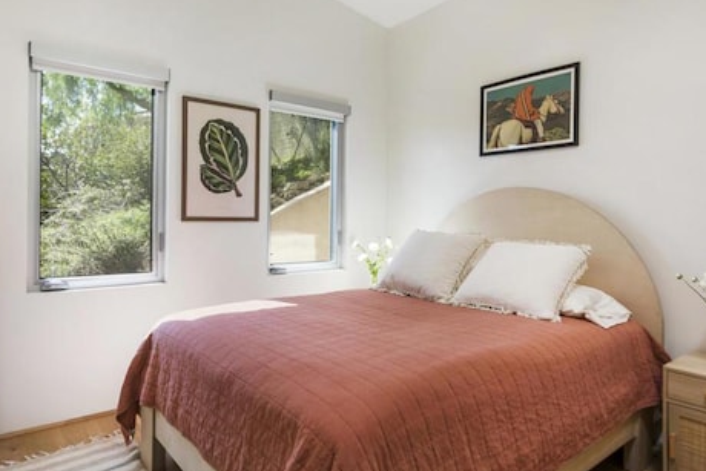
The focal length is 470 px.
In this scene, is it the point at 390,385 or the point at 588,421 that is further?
the point at 588,421

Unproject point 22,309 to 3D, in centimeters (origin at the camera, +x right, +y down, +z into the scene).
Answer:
(-175, 39, 239)

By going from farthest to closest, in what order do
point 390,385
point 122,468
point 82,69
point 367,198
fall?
point 367,198 → point 82,69 → point 122,468 → point 390,385

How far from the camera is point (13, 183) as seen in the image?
234cm

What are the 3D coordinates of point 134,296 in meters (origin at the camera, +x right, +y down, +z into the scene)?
(-1.31, 0.36, 2.74)

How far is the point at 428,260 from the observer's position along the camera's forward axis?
2.77 metres

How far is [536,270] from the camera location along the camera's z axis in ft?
7.73

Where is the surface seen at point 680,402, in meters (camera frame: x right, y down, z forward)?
(1.35, 0.69, 2.03)

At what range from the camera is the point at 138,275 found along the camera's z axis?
2.85m

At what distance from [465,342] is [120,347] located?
207 cm

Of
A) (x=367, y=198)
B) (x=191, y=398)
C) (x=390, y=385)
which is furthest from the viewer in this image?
(x=367, y=198)

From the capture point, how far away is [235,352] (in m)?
1.58

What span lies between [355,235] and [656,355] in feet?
7.14

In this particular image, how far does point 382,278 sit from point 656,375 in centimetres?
146

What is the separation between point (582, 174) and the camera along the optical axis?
2753 mm

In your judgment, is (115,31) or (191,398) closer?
(191,398)

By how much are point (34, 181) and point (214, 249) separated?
42.7 inches

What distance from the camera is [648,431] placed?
89.7 inches

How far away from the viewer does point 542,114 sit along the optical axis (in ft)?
9.55

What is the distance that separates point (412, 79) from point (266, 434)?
3.19m

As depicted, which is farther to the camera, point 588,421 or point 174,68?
point 174,68

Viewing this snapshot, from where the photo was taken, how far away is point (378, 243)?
3.98 meters

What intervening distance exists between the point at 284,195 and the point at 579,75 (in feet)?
6.84
